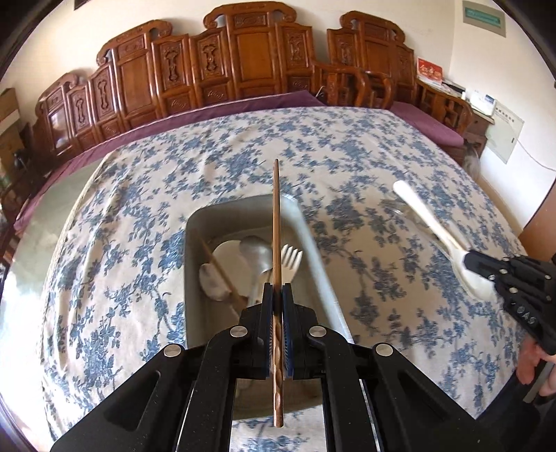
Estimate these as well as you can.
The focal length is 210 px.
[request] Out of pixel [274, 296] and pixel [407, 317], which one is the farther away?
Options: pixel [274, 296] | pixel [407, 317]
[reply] pixel [407, 317]
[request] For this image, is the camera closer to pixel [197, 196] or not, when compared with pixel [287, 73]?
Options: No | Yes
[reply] Yes
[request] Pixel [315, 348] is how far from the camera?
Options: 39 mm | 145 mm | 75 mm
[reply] 75 mm
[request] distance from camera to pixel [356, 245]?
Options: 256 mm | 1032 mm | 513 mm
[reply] 256 mm
